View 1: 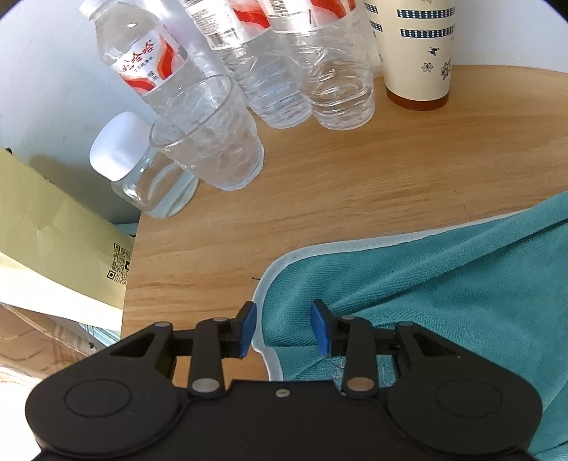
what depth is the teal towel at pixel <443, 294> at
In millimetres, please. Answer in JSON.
{"estimate_mm": 155}
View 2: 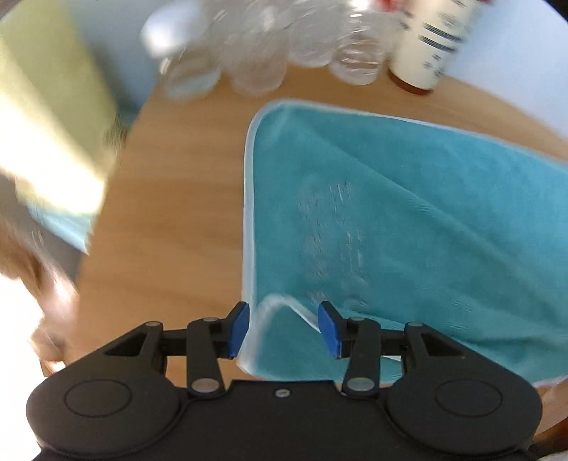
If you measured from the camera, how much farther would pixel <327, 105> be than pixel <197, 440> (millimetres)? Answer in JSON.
{"estimate_mm": 231}
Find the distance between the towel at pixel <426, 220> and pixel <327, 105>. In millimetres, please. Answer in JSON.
{"estimate_mm": 165}
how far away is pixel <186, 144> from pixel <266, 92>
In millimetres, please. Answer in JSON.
{"estimate_mm": 111}
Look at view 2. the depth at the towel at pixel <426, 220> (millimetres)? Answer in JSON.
{"estimate_mm": 233}
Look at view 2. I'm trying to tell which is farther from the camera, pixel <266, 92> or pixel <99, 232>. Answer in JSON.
{"estimate": "pixel <266, 92>"}
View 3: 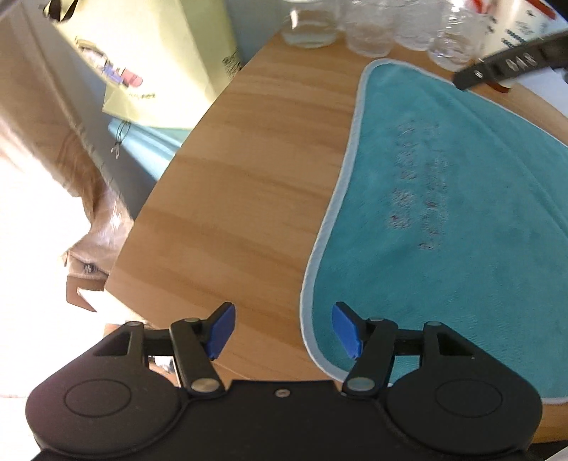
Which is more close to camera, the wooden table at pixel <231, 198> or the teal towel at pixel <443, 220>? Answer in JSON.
{"estimate": "teal towel"}
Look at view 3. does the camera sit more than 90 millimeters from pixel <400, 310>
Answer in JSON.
{"estimate": true}
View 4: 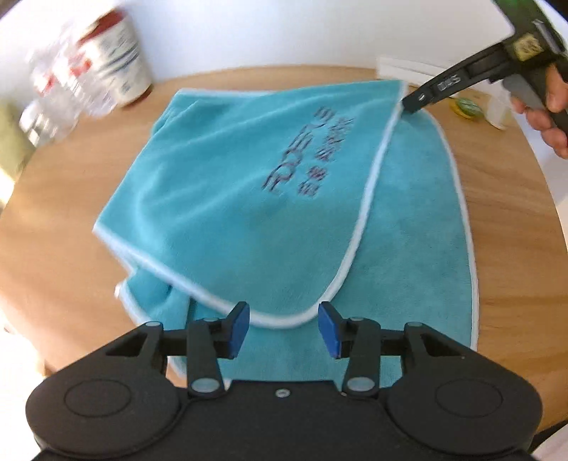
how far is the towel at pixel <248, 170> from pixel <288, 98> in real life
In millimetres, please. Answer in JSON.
{"estimate_mm": 131}
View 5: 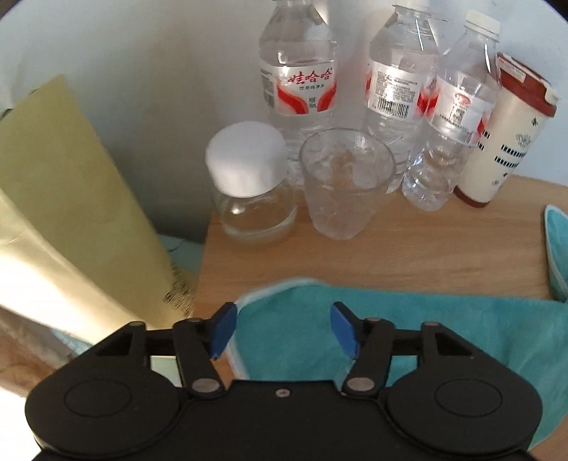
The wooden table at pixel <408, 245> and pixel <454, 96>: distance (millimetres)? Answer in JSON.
{"estimate_mm": 163}
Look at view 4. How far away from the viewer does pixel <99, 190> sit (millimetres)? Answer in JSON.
{"estimate_mm": 309}
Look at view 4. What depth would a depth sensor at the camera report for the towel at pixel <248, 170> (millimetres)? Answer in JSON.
{"estimate_mm": 261}
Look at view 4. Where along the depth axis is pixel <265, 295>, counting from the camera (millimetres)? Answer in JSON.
{"estimate_mm": 202}
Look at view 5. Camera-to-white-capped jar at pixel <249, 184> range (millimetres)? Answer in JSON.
{"estimate_mm": 200}
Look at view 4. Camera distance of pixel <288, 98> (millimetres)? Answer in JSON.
{"estimate_mm": 310}
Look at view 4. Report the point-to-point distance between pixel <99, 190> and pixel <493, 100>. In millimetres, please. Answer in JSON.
{"estimate_mm": 555}
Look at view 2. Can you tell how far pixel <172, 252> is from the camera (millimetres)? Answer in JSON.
{"estimate_mm": 227}
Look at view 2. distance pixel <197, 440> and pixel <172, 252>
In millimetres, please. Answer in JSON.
{"estimate_mm": 207}
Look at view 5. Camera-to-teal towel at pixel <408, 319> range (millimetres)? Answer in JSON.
{"estimate_mm": 228}
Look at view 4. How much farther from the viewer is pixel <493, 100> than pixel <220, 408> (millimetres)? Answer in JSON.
{"estimate_mm": 184}
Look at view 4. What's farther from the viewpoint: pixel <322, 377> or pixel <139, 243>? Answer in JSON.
{"estimate": "pixel <139, 243>"}
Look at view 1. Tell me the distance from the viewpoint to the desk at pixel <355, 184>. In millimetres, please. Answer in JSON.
{"estimate_mm": 212}
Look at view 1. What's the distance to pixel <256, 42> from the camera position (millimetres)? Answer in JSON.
{"estimate_mm": 175}
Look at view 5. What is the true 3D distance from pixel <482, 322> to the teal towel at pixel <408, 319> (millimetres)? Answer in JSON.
{"estimate_mm": 88}
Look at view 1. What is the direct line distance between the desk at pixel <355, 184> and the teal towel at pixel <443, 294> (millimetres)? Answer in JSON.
{"estimate_mm": 112}
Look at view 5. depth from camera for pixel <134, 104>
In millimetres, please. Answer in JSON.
{"estimate_mm": 246}
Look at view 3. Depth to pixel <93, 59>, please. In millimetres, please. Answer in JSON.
{"estimate_mm": 294}
